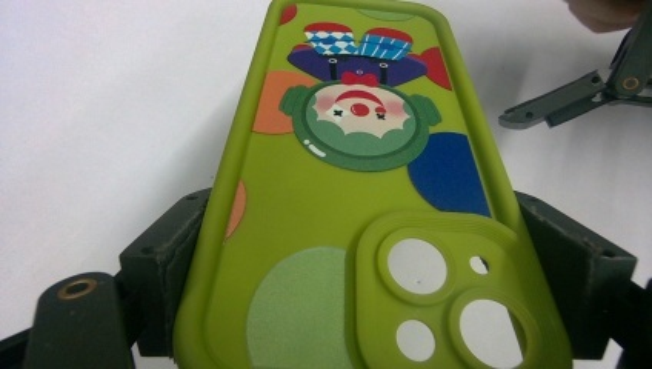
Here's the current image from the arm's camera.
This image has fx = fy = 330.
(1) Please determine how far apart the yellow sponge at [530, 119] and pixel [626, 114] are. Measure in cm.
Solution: yellow sponge not visible
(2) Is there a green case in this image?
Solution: yes
